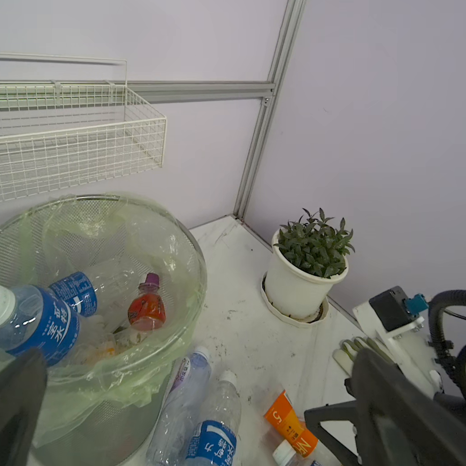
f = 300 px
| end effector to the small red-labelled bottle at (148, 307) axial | 26 cm. |
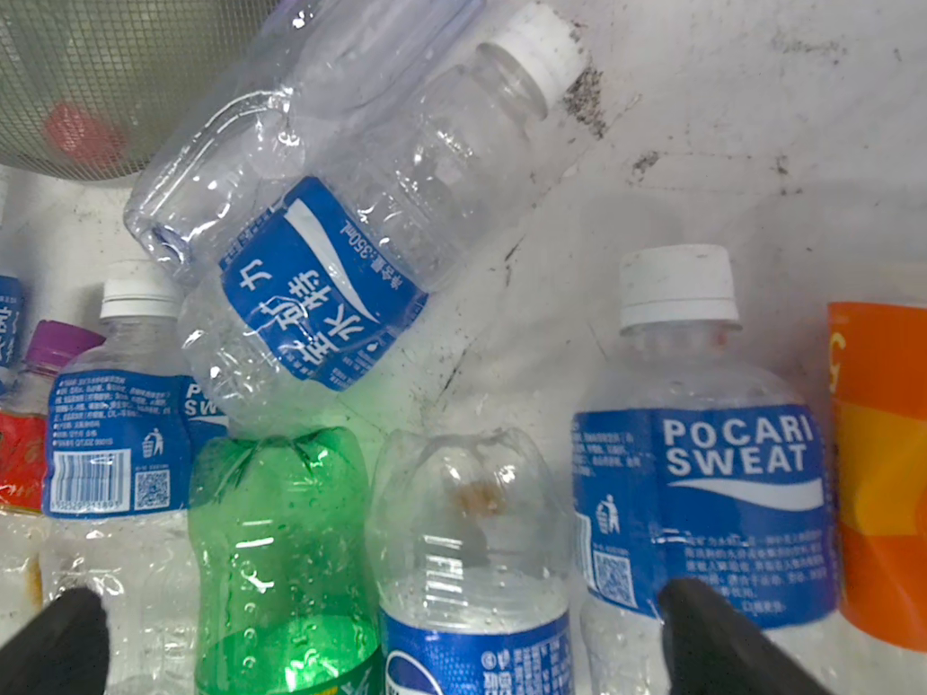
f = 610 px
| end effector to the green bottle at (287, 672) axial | 5 cm. |
